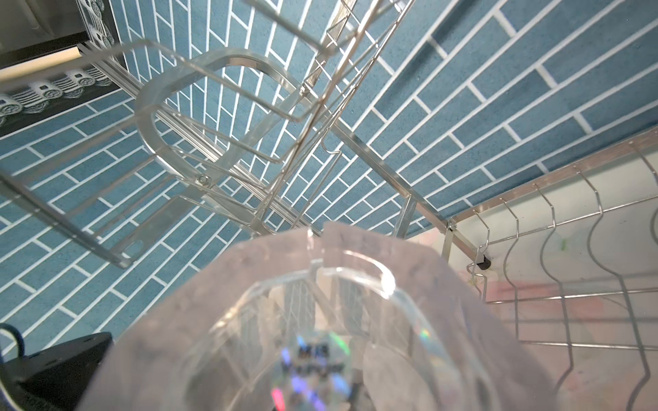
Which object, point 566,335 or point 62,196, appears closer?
point 566,335

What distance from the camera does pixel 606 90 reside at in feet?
0.907

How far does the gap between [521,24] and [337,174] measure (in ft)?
1.253

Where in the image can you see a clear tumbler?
[320, 320]

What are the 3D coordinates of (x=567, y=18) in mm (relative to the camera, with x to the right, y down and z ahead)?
(253, -202, 253)

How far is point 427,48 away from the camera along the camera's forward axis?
1.062 feet

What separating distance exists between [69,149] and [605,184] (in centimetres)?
96.1

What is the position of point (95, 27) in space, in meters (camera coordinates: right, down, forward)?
(-0.600, -0.440, 0.581)

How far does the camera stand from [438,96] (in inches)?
14.11

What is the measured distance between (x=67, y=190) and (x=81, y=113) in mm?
206

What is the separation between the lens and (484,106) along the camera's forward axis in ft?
1.119

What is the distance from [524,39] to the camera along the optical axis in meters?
0.278

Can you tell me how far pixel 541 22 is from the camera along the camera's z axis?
0.263m

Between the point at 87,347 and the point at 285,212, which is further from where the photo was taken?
the point at 285,212

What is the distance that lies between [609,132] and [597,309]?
0.239 m

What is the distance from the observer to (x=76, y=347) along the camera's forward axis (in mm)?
113

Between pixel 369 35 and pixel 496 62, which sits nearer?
pixel 496 62

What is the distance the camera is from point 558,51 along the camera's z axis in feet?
0.894
